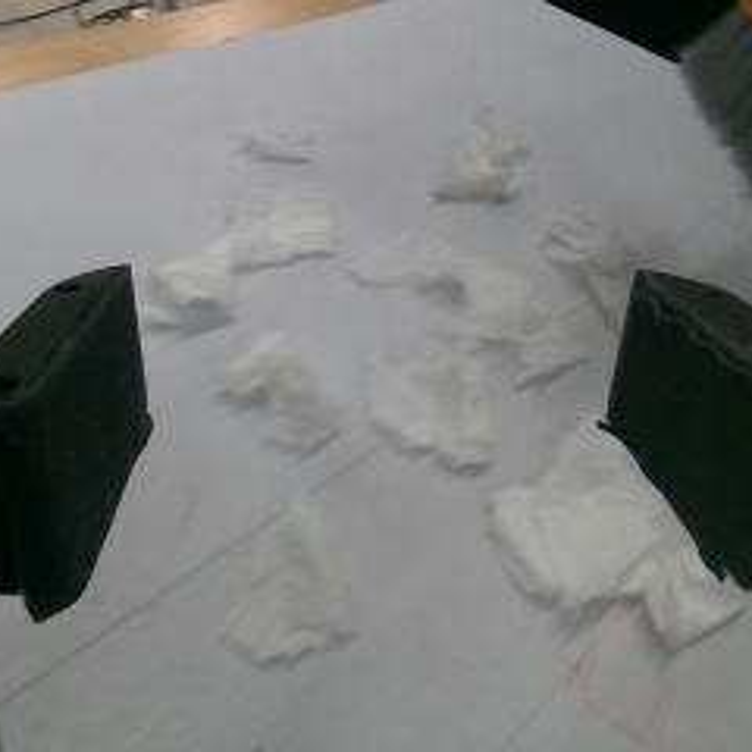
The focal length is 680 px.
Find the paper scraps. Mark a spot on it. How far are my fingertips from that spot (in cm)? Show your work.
Where the fingertips would meet: at (368, 346), depth ≈ 10.8 cm
Paper scraps: at (427, 396), depth ≈ 25.7 cm
Ahead = object depth - fingertip depth = 25.7 - 10.8 = 14.9 cm
Right of the fingertips ≈ 2.9 cm
Down from the fingertips ≈ 1.2 cm
Total distance = √(ahead² + right² + down²) = √(14.9² + 2.9² + 1.2²) = 15.2 cm
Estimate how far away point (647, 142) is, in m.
0.416
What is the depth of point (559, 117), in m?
0.425
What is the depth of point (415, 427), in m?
0.247
